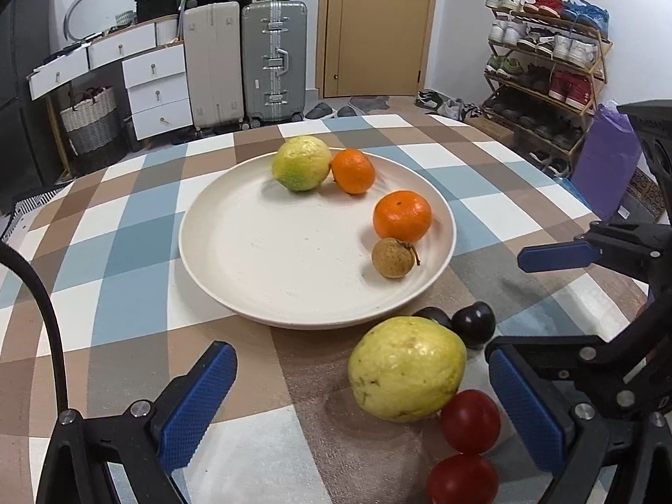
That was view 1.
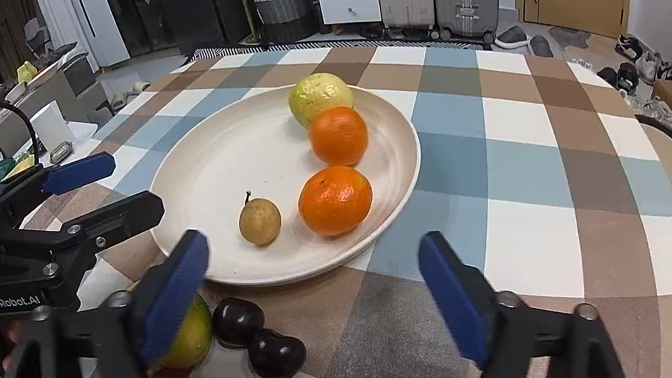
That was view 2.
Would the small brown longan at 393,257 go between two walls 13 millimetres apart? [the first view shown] no
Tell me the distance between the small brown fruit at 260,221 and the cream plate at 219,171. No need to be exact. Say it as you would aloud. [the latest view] ninety-one millimetres
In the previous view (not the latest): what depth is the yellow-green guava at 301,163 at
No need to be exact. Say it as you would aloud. two hundred sixty-five millimetres
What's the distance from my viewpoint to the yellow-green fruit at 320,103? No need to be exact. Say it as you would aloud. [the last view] two hundred thirty-two millimetres
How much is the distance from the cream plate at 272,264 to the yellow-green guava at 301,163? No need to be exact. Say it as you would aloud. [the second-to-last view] ninety-nine millimetres
